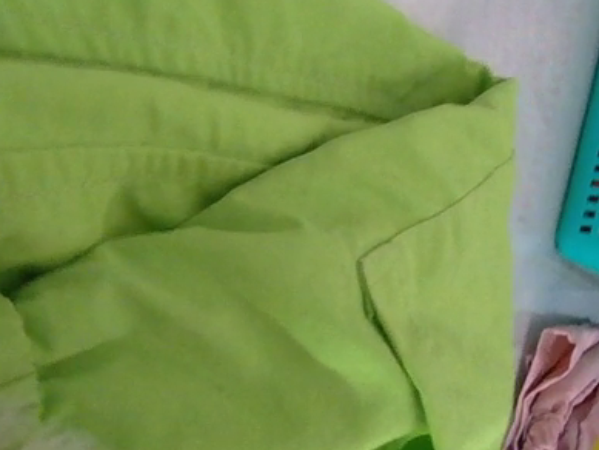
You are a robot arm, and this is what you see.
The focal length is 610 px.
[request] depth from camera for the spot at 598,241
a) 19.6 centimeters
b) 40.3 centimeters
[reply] b
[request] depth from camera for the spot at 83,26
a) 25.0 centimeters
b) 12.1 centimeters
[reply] b
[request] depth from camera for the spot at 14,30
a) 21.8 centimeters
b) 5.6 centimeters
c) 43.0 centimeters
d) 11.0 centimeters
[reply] d
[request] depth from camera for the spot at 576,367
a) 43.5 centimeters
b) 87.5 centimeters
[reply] a
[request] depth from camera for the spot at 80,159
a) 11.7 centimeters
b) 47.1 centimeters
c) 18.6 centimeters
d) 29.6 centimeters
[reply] a
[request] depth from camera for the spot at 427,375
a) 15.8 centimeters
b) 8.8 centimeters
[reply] a
